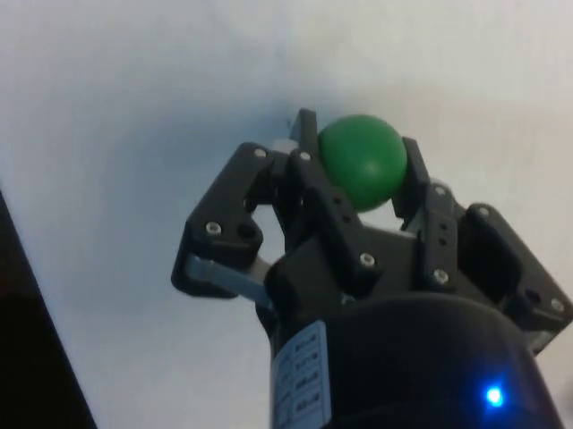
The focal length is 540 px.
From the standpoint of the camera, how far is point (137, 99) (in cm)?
28.8

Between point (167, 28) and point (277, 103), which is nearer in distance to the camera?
point (167, 28)

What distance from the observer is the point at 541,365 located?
1.437 ft

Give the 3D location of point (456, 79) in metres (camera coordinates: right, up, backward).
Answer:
(0.086, 0.075, -0.282)

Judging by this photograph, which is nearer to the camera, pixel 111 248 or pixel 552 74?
pixel 552 74

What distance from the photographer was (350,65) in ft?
0.907

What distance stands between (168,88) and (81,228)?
11.7 cm

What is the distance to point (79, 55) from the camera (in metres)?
0.273

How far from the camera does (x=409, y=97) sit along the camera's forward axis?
28.8cm

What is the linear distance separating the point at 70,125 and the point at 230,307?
166 millimetres

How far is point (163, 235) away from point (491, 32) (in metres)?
0.220

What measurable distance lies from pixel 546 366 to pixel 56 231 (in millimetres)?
381

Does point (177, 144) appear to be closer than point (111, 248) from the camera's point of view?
Yes

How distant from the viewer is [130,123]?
11.68 inches

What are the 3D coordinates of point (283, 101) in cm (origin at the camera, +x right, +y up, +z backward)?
(-0.3, 6.5, -28.9)

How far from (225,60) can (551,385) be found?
0.377 metres

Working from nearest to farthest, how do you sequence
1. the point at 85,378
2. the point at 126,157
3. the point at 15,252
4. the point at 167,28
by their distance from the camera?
the point at 167,28 → the point at 126,157 → the point at 85,378 → the point at 15,252

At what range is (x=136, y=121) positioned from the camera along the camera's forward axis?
29.6 centimetres

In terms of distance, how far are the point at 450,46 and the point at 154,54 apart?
147mm

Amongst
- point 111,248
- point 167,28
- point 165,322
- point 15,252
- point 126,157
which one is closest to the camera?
point 167,28

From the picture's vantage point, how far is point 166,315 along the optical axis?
15.63 inches

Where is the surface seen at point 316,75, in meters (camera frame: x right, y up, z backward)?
(0.014, 0.076, -0.280)

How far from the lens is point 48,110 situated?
0.292 meters
